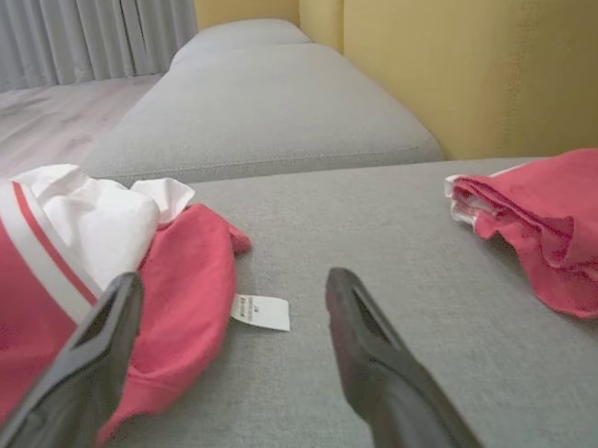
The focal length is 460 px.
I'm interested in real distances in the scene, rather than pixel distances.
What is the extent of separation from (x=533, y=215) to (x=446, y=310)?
0.070 metres

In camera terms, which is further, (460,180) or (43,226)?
(460,180)

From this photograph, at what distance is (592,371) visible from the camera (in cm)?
22.7

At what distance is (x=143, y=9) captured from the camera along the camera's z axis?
3.349 m

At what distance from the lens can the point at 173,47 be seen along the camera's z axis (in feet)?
11.443

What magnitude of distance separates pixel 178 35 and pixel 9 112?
1.395 meters

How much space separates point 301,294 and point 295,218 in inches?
3.92

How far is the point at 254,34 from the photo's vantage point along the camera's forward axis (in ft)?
6.395

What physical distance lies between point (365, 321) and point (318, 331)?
0.514ft

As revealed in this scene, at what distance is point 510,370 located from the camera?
22.6 cm

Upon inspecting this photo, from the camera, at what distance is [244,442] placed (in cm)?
18.8

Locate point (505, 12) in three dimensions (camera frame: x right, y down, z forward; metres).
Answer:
(0.236, -0.246, 0.576)

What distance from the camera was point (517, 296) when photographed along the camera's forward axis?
272 mm

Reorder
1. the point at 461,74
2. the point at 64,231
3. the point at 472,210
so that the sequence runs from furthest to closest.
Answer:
the point at 461,74
the point at 472,210
the point at 64,231

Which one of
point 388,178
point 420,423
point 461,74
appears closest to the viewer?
point 420,423

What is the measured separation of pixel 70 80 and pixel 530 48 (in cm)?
372.9

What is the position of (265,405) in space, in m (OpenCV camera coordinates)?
(-0.015, 0.083, 0.204)

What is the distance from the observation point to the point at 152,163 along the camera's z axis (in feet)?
2.054

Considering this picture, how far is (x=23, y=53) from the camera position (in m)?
3.359

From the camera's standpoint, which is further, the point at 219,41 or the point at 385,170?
the point at 219,41

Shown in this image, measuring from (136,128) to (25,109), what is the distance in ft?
8.368

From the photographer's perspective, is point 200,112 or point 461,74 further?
point 200,112

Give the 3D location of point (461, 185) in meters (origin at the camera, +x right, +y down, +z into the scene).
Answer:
(0.110, -0.026, 0.333)
